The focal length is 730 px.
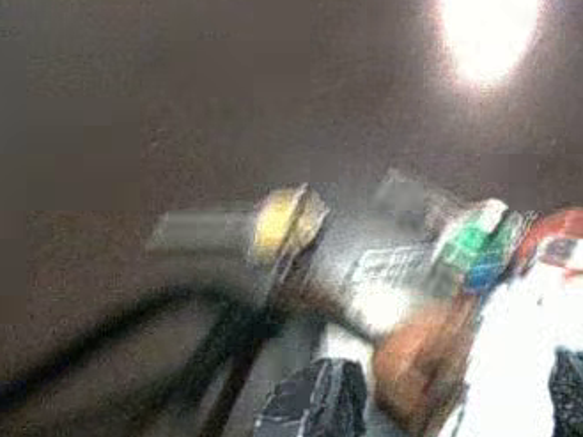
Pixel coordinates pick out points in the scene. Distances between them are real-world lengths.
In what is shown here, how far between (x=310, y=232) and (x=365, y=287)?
2.5cm

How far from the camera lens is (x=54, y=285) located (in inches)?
7.69

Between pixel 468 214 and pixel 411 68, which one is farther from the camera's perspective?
pixel 411 68

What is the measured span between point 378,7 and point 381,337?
0.146 metres

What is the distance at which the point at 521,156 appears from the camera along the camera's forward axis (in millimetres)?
208

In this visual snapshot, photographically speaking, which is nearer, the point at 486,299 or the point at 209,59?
the point at 486,299

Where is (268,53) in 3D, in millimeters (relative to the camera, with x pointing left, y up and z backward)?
(7, 56, -258)

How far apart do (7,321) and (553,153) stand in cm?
15.8

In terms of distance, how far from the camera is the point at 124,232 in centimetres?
20.5

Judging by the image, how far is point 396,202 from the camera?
0.201 metres

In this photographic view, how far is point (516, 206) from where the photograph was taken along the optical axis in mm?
195

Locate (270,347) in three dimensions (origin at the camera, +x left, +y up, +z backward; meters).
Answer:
(0.005, -0.031, -0.172)

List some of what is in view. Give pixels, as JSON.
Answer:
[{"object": "card", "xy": [544, 402]}]

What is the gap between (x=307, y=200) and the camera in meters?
0.206

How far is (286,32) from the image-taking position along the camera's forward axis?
0.265 metres

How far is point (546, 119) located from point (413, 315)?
8.7 cm

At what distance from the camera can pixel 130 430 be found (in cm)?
16.3
